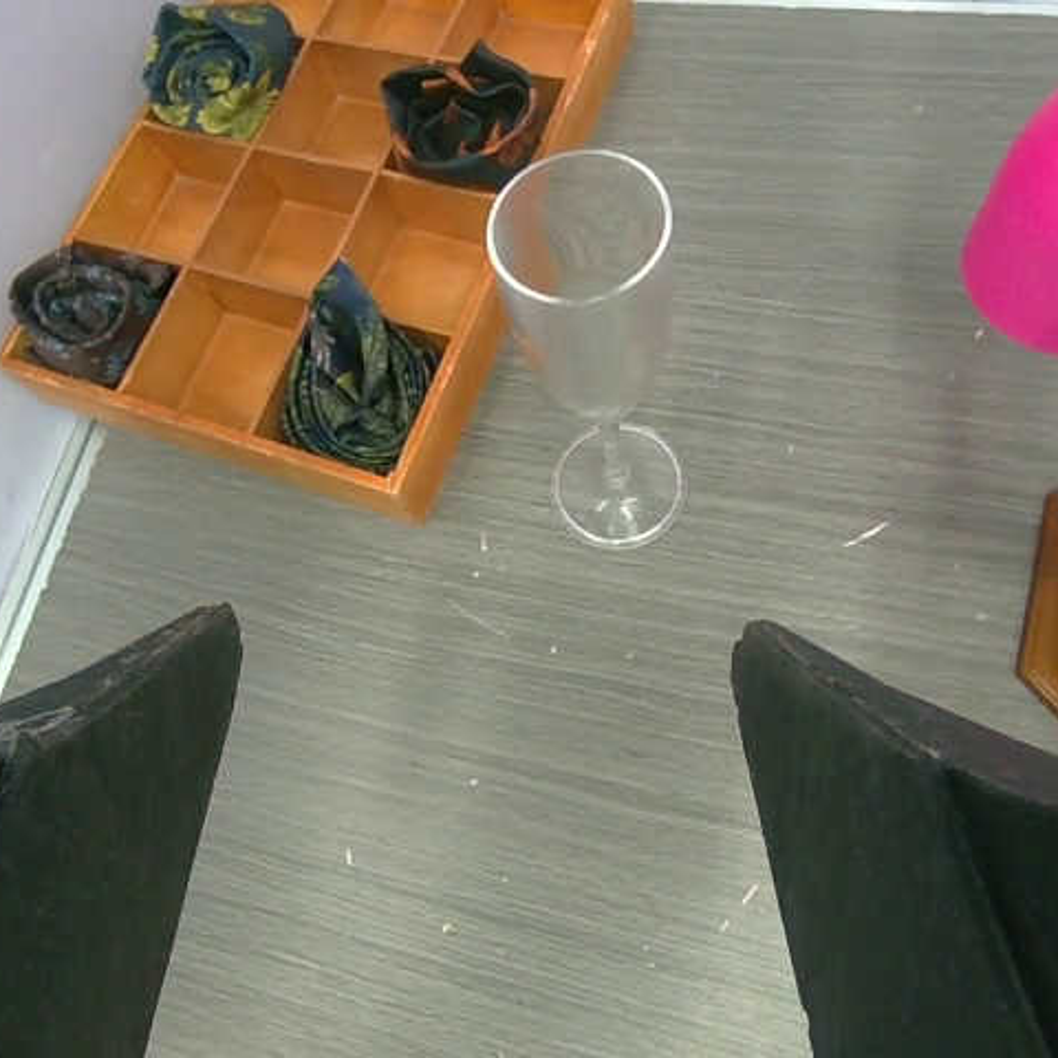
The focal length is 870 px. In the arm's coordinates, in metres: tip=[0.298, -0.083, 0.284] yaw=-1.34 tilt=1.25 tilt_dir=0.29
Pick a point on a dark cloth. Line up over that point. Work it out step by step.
Dark cloth: at (360, 375)
Spot straight below the gripper: (588, 775)
Error right in the picture ~ -0.104 m
Error up in the picture ~ 0.187 m
Picture right, in the arm's axes = (cos(yaw), sin(yaw)) = (cos(-1.34), sin(-1.34)) = (0.229, -0.973)
Picture up, in the arm's axes = (-sin(yaw), cos(yaw)) = (0.973, 0.229)
Move = error right * picture right + error up * picture up = -0.104 * (0.229, -0.973) + 0.187 * (0.973, 0.229) = (0.158, 0.144) m
Goal = tip + move = (0.298, -0.083) + (0.158, 0.144) = (0.456, 0.061) m
Length of the move = sqrt(0.158**2 + 0.144**2) = 0.214 m
Lined up already (within 0.02 m)? 0.214 >= 0.02, so no
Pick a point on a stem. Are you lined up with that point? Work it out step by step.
Stem: at (616, 472)
Spot straight below the gripper: (588, 775)
Error right in the picture ~ 0.018 m
Error up in the picture ~ 0.146 m
Picture right, in the arm's axes = (cos(yaw), sin(yaw)) = (cos(-1.34), sin(-1.34)) = (0.229, -0.973)
Picture up, in the arm's axes = (-sin(yaw), cos(yaw)) = (0.973, 0.229)
Move = error right * picture right + error up * picture up = 0.018 * (0.229, -0.973) + 0.146 * (0.973, 0.229) = (0.146, 0.016) m
Goal = tip + move = (0.298, -0.083) + (0.146, 0.016) = (0.444, -0.067) m
Length of the move = sqrt(0.146**2 + 0.016**2) = 0.147 m
Lined up (within 0.02 m)? 0.147 >= 0.02, so no
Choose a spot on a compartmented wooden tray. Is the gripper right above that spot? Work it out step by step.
Compartmented wooden tray: at (254, 219)
Spot straight below the gripper: (588, 775)
Error right in the picture ~ -0.190 m
Error up in the picture ~ 0.321 m
Picture right, in the arm's axes = (cos(yaw), sin(yaw)) = (cos(-1.34), sin(-1.34)) = (0.229, -0.973)
Picture up, in the arm's axes = (-sin(yaw), cos(yaw)) = (0.973, 0.229)
Move = error right * picture right + error up * picture up = -0.190 * (0.229, -0.973) + 0.321 * (0.973, 0.229) = (0.269, 0.258) m
Goal = tip + move = (0.298, -0.083) + (0.269, 0.258) = (0.567, 0.175) m
Length of the move = sqrt(0.269**2 + 0.258**2) = 0.373 m
Lined up (within 0.02 m)? 0.373 >= 0.02, so no
